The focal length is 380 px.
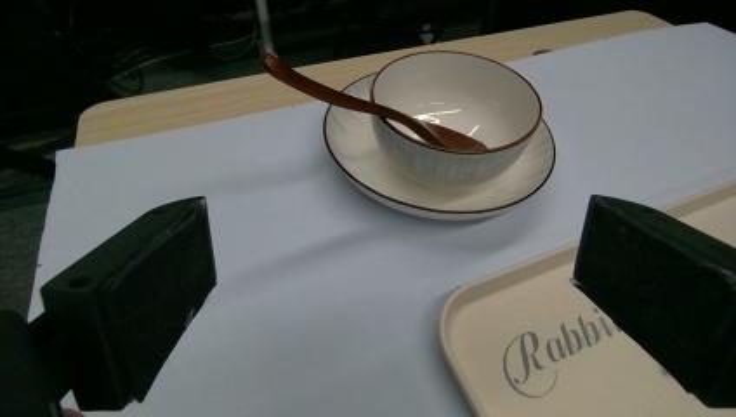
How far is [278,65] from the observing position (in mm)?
184

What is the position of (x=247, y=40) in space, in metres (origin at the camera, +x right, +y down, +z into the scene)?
(-0.575, -0.799, 1.785)

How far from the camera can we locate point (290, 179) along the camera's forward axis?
0.296m

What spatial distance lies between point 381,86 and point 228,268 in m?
0.162

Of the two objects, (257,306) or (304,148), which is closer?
(257,306)

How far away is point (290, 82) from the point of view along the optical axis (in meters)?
0.190

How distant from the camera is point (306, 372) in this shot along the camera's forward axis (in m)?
0.204

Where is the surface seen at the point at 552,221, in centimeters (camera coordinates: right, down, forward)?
(13.8, 1.0, 28.2)

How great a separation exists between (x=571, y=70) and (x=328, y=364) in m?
0.413

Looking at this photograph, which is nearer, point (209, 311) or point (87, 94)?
point (209, 311)

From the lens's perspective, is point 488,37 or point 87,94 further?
point 87,94

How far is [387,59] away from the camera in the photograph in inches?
18.17

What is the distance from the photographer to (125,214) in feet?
0.868

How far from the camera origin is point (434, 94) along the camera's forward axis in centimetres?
29.6

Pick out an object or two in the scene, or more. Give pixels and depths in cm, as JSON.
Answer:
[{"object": "bowl", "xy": [455, 113], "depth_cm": 29.9}]

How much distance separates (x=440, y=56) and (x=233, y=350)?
0.248 metres

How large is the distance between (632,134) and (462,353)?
28.8 centimetres

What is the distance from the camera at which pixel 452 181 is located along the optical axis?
242mm
